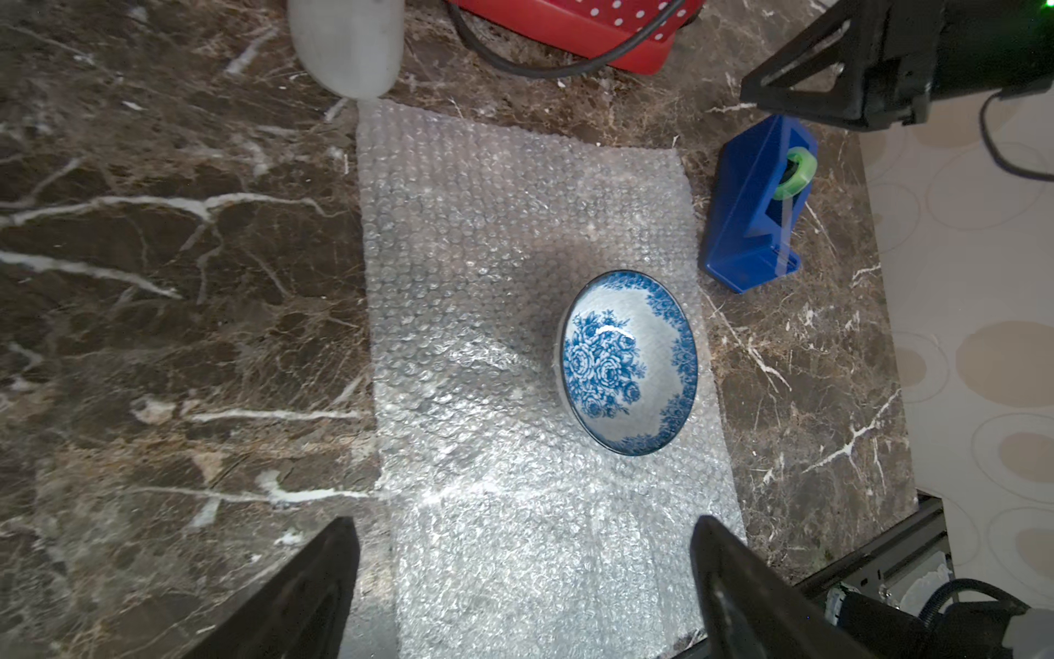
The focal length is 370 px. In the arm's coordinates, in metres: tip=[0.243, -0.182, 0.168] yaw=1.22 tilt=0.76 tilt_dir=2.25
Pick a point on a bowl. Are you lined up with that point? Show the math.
Bowl: pixel (627, 360)
Spot straight below the gripper: (414, 453)
Gap right in the image ≈ 0.160 m
Gap up in the image ≈ 0.060 m
Image right, in the arm's axes = (cos(yaw), sin(yaw)) = (cos(1.22), sin(1.22)) = (0.344, 0.939)
Image up, in the arm's axes = (-sin(yaw), cos(yaw)) = (-0.939, 0.344)
Move = gap right × image right + gap up × image up = 0.160 × (0.344, 0.939) + 0.060 × (-0.939, 0.344) = (-0.001, 0.171) m
Goal = tip + move = (0.243, -0.182) + (-0.001, 0.171) = (0.242, -0.011) m
Length of the move = √((-0.001)² + 0.171²) = 0.171 m
Lined up (within 0.02 m)? 0.171 ≥ 0.02, so no
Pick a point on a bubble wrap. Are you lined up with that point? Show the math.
Bubble wrap: pixel (543, 529)
Spot straight below the gripper: (414, 453)
Gap right in the image ≈ 0.093 m
Gap up in the image ≈ -0.056 m
Image right, in the arm's axes = (cos(yaw), sin(yaw)) = (cos(1.22), sin(1.22)) = (0.344, 0.939)
Image up, in the arm's axes = (-sin(yaw), cos(yaw)) = (-0.939, 0.344)
Move = gap right × image right + gap up × image up = 0.093 × (0.344, 0.939) + (-0.056) × (-0.939, 0.344) = (0.085, 0.068) m
Goal = tip + move = (0.243, -0.182) + (0.085, 0.068) = (0.328, -0.114) m
Length of the move = √(0.085² + 0.068²) = 0.109 m
Lined up (within 0.02 m)? 0.109 ≥ 0.02, so no
